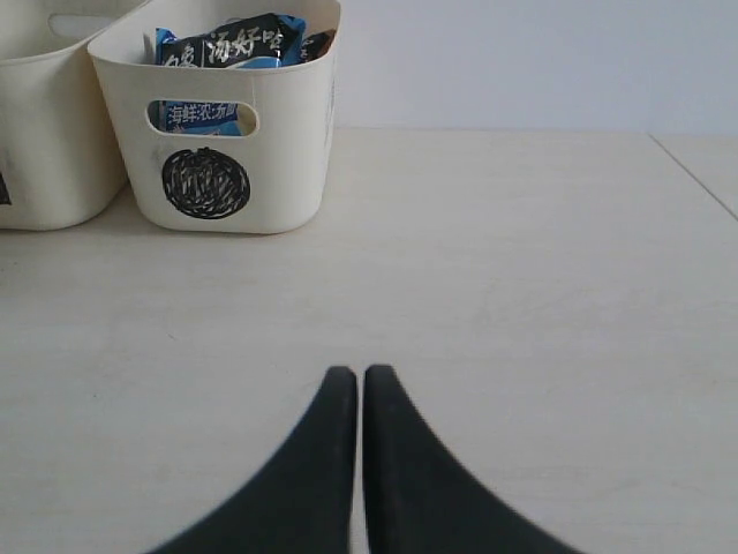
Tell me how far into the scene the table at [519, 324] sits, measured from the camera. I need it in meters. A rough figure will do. approx. 0.40 meters
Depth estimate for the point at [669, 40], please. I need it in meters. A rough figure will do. approx. 0.61 meters
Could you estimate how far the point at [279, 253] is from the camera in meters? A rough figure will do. approx. 0.46 meters
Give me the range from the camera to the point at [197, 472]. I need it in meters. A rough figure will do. approx. 0.30 meters
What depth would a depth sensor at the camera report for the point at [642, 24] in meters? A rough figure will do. approx. 0.60 meters
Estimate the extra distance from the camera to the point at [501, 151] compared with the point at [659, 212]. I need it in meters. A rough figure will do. approx. 0.10 meters
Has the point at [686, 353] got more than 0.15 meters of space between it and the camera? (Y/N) Y
